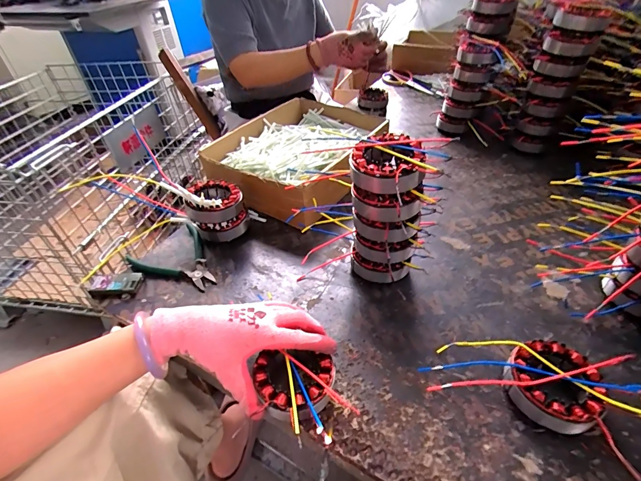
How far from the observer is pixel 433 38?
1259 mm

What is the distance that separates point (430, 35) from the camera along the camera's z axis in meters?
1.250

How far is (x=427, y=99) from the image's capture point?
0.997m

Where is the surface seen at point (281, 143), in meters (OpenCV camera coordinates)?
(-0.074, -0.183, 0.647)

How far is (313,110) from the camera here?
2.583 ft

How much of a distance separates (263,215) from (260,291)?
6.66 inches

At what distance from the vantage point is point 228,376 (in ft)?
1.116

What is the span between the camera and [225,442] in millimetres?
644

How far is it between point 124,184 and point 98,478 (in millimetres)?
928

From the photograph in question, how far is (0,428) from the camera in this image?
0.282 m

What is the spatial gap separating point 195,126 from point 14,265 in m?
0.768

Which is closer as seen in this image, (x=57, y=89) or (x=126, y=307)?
(x=126, y=307)

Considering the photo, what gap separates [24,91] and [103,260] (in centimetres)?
95.4

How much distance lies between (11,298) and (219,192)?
101.0cm

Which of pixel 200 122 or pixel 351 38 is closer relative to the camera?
pixel 351 38

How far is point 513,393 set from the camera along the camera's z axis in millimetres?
354

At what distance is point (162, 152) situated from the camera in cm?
123.2

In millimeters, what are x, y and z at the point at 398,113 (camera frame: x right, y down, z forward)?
(223, -361, 980)

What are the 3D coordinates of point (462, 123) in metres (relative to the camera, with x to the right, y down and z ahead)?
(0.336, -0.277, 0.812)

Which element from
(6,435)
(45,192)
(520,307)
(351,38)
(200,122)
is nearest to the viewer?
(6,435)

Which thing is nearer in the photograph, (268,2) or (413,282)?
(413,282)

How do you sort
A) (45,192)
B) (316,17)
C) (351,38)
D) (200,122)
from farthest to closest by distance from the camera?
(200,122), (316,17), (45,192), (351,38)

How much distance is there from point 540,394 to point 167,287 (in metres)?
0.479
